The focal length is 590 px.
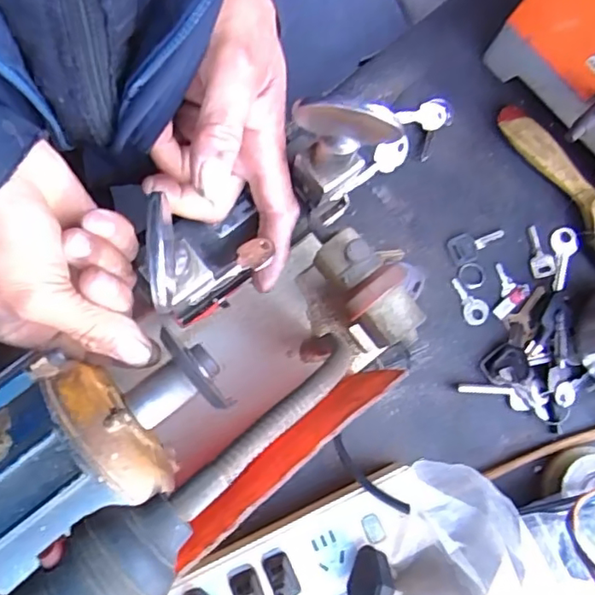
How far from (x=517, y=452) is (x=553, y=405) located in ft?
0.140

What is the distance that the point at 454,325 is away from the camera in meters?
0.442

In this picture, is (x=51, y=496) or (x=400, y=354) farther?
(x=400, y=354)

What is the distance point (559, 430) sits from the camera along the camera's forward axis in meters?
0.423

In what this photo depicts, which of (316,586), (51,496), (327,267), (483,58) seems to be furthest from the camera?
(483,58)

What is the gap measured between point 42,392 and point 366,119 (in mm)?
191

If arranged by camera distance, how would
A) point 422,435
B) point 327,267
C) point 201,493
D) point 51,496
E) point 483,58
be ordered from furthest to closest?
1. point 483,58
2. point 422,435
3. point 327,267
4. point 51,496
5. point 201,493

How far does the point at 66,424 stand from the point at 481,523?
0.767 feet

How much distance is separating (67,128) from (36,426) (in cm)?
15.0

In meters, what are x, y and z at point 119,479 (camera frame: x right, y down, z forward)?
(-0.078, 0.080, 0.261)

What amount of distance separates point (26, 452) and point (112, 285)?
0.276 feet

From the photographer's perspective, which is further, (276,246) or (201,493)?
(276,246)

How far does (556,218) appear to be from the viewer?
17.88 inches

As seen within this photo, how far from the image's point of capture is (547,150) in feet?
1.463

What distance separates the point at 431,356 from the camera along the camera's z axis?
0.437 m

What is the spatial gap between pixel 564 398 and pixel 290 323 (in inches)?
8.26

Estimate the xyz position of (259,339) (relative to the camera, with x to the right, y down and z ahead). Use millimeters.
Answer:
(-25, 28, 389)

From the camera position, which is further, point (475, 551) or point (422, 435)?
point (422, 435)

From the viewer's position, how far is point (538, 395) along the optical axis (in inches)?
16.85

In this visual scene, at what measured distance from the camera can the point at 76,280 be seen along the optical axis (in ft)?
0.924

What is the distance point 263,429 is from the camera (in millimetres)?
214

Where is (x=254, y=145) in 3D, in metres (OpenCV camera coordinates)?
(-0.022, -0.079, 0.307)

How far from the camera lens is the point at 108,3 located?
0.214 m
